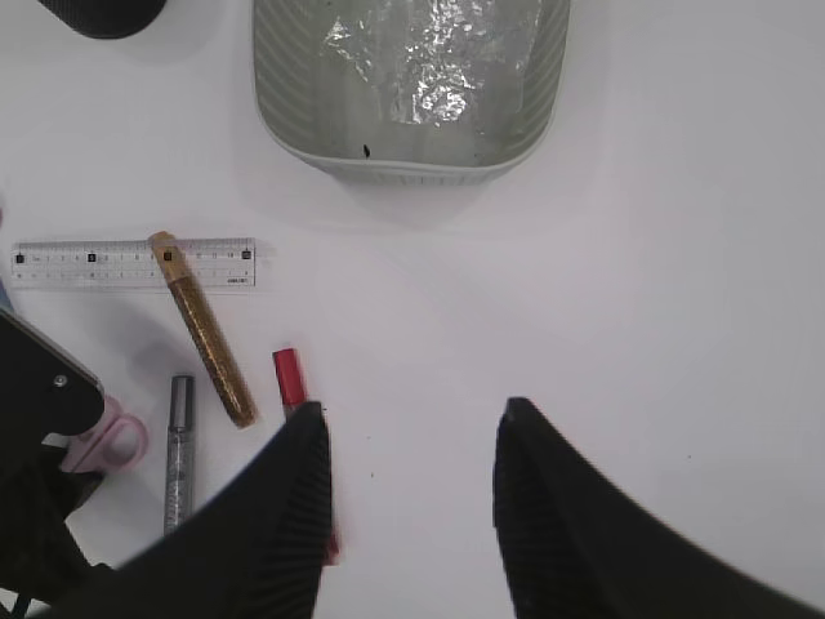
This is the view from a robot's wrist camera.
sideways offset of the ruler from fingertips = Left by 4 inches
lateral correction for the gold glue pen = Left
the gold glue pen depth = 15 inches
